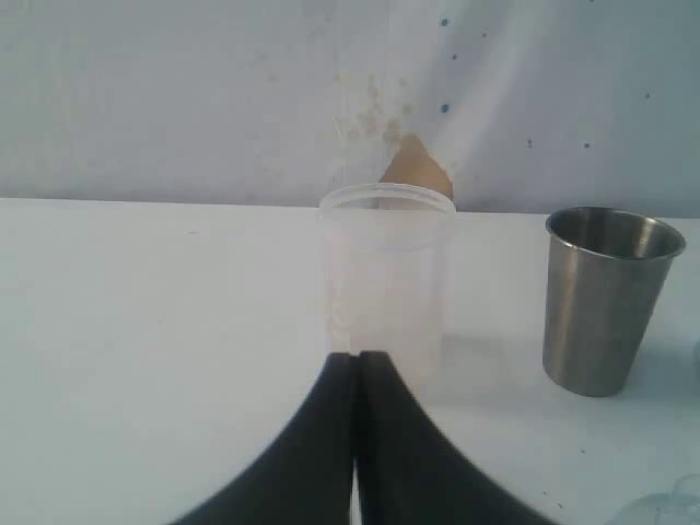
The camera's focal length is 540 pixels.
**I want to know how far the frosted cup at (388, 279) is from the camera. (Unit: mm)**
361 mm.

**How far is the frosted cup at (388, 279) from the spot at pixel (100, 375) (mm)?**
241 mm.

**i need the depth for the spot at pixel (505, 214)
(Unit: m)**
0.730 m.

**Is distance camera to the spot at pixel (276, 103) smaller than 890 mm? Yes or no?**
Yes.

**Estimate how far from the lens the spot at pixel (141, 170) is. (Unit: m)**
0.738 m.

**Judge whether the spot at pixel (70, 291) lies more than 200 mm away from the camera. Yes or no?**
Yes.

